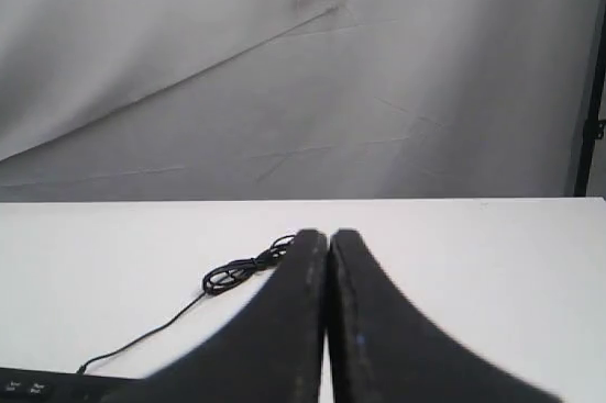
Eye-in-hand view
(1) L/R offset to the keyboard at (9, 400) from the tips? Measure in mm. A rough figure will do.
Solution: left 224 mm
(2) How far ahead of the fingertips is the keyboard at (9, 400), measured along the gripper's pointing direction? Measure in mm. A rough figure will do.
Solution: 207 mm
